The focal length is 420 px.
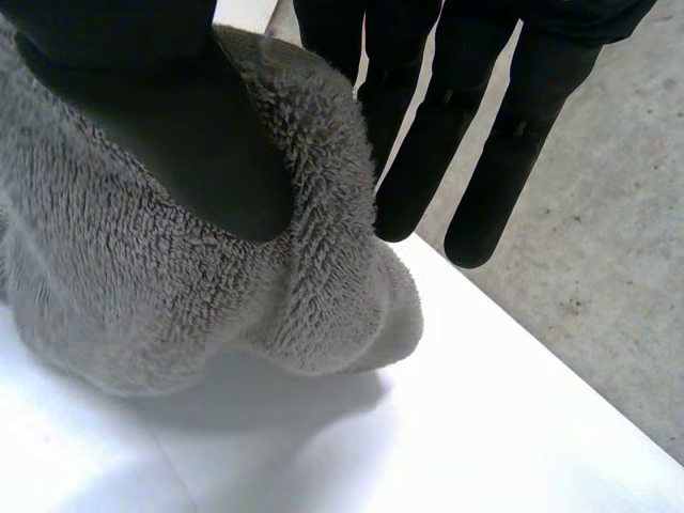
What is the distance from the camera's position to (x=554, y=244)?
59.6cm

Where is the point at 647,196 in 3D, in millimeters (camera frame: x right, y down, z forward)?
(389, -72, 525)

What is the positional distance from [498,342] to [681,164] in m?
0.31

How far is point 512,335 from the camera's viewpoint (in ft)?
1.95

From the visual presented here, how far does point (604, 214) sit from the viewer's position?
555 millimetres

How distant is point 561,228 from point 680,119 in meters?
0.18

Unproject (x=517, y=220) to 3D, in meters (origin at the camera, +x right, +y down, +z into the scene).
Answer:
(0.267, -0.048, 0.624)

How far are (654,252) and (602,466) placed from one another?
0.889ft

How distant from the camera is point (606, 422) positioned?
51.2 centimetres

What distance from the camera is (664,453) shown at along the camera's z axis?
525 mm

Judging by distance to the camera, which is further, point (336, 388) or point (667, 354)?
point (667, 354)

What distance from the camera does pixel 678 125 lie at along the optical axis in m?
0.50

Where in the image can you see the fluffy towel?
[140, 290]

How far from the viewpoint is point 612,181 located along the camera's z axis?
0.55 meters

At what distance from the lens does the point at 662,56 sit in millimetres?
503

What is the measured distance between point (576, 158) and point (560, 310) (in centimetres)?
21.3

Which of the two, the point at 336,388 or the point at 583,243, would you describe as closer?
the point at 336,388
